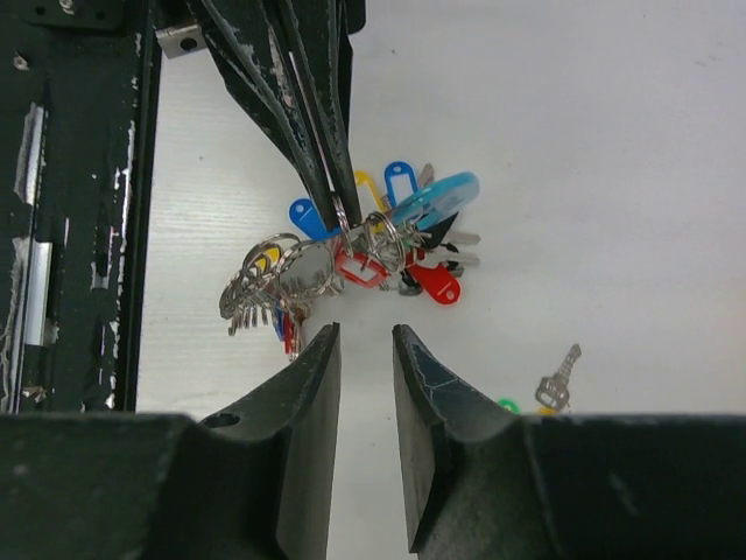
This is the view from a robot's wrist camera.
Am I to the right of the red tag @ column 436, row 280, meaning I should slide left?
No
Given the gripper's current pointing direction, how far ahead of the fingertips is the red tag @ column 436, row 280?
5.0in
